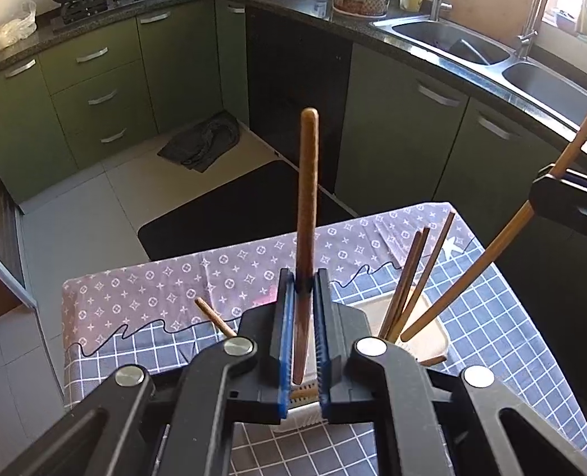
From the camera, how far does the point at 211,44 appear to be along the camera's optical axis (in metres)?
1.489

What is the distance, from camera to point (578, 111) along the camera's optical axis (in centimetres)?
73.9

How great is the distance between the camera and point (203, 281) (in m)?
0.436

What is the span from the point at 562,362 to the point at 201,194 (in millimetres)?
1582

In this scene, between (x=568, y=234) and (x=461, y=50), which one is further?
(x=461, y=50)

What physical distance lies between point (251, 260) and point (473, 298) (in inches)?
12.07

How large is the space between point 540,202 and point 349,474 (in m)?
0.315

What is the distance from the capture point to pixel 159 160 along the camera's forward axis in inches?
66.11

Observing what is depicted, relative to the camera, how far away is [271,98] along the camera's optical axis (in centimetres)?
142.1

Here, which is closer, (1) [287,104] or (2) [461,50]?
(2) [461,50]

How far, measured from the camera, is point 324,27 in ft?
3.049

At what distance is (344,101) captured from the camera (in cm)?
107.5

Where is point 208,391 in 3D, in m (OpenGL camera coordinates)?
(-0.018, -0.033, -0.068)

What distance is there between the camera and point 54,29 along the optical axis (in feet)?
3.347

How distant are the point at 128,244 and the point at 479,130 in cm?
133.7

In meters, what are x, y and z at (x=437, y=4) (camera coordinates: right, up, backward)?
(0.529, 0.836, -0.966)

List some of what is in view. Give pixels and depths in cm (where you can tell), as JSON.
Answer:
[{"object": "white utensil holder", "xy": [428, 336]}, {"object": "double sink", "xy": [500, 64], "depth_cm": 76.8}, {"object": "dark wooden chopstick", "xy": [306, 186]}]

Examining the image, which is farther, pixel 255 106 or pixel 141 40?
pixel 255 106
